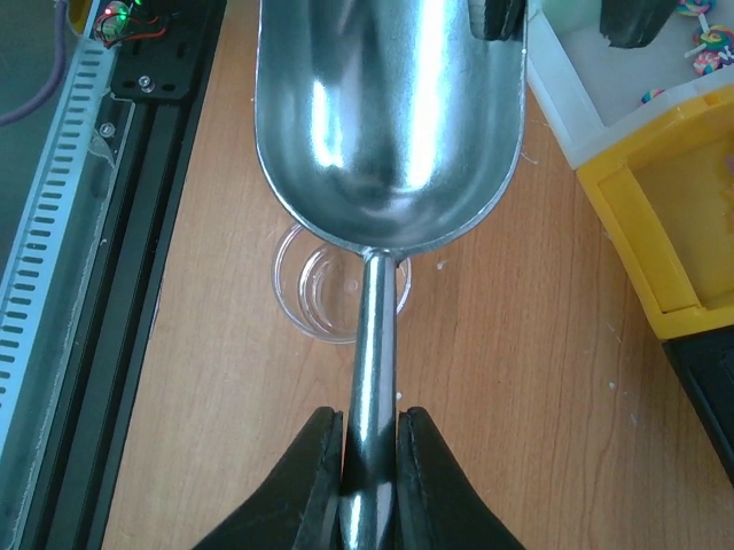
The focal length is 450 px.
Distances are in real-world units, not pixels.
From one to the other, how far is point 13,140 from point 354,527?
17.67 inches

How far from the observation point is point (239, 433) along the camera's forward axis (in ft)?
1.017

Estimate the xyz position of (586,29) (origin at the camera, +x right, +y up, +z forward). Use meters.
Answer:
(0.168, 0.188, 0.342)

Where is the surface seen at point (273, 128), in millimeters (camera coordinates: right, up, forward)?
(-24, 37, 113)

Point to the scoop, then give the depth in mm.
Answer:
(384,103), 123 mm

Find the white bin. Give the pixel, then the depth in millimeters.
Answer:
[574,80], 288 millimeters

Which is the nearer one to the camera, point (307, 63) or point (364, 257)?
point (364, 257)

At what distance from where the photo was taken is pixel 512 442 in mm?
293

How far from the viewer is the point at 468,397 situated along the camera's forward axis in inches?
11.86

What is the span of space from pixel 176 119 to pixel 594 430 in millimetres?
386

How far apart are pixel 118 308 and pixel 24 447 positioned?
11.7 centimetres

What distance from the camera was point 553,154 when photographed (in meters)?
0.329

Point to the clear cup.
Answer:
[307,296]

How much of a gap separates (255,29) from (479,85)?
32.8 centimetres

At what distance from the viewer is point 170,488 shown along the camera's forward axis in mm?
307

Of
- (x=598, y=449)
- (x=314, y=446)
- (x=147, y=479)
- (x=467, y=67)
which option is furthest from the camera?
(x=147, y=479)

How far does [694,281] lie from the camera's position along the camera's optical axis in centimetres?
30.0

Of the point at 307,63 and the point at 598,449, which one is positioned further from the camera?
the point at 598,449

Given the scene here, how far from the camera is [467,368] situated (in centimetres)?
30.5

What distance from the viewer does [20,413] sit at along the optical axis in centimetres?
32.7
